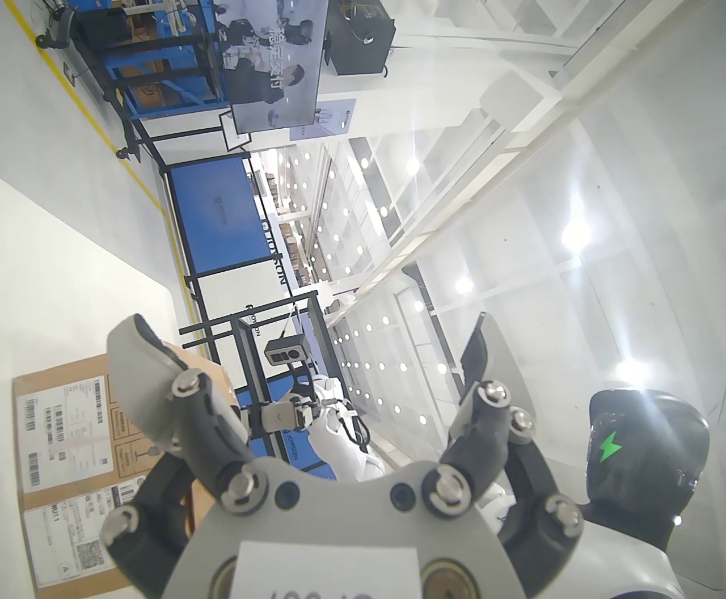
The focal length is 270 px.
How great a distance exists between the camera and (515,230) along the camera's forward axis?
14.178ft

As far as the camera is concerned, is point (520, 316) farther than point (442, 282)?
No

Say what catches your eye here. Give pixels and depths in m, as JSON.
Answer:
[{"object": "labelled box", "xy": [62, 432], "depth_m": 0.254}]

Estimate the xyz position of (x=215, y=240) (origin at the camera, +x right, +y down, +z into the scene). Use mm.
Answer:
(-1548, -750, 3158)

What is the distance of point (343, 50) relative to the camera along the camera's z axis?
8.633ft

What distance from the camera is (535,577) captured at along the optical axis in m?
0.055

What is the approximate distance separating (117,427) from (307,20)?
2729mm

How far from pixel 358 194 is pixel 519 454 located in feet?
19.808

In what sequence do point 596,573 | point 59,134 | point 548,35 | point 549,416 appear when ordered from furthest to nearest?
point 549,416, point 548,35, point 59,134, point 596,573

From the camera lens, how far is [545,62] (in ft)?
10.396

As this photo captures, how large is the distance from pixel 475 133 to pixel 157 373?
5.137m

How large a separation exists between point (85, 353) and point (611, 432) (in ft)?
2.971

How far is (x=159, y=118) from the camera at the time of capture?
2883 mm

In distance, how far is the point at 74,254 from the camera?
1.401 ft

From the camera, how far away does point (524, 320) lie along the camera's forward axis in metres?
4.365

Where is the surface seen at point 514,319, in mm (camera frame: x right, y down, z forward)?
(2813, 252, 4498)

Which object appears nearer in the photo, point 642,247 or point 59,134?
point 59,134

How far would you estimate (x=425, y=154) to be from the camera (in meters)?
4.709
